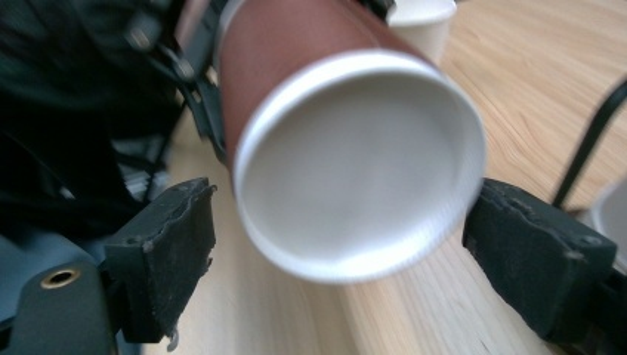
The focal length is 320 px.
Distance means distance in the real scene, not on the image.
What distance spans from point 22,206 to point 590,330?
0.357 metres

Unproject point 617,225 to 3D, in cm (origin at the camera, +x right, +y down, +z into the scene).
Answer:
(14.0, 2.2, 14.7)

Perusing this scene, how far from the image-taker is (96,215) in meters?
0.295

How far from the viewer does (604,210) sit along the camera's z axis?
0.157 m

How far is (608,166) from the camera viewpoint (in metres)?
0.246

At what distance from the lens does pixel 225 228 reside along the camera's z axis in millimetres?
272

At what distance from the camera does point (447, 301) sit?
200mm

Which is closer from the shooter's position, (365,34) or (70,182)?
(365,34)

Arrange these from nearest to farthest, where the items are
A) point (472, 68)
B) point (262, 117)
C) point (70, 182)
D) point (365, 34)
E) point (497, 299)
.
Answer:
point (262, 117)
point (365, 34)
point (497, 299)
point (472, 68)
point (70, 182)

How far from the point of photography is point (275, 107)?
62 mm

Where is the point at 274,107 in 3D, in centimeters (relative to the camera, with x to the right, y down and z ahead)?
(-0.7, -1.3, 6.2)

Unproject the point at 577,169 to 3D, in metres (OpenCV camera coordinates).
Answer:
(0.123, -0.004, 0.148)

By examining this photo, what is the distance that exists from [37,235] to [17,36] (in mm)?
170

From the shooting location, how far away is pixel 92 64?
29.2cm

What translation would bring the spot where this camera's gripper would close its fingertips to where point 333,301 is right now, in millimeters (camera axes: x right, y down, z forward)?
(5, 76, 101)

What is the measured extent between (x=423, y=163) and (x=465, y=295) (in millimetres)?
150

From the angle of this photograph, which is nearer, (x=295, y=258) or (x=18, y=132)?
(x=295, y=258)

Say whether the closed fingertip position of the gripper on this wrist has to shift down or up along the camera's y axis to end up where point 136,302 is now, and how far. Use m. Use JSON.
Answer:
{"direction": "down", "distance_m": 0.019}

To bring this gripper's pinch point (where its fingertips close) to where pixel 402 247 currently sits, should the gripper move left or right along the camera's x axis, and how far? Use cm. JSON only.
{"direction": "right", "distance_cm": 1.9}

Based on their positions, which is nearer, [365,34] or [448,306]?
[365,34]

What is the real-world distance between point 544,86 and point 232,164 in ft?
1.190

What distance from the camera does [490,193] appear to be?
83 mm

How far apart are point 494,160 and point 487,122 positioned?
5.3 cm

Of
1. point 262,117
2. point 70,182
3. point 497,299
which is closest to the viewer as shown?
point 262,117

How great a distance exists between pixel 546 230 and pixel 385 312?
0.510ft

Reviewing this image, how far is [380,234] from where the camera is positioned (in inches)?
3.91

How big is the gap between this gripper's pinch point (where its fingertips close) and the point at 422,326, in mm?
129
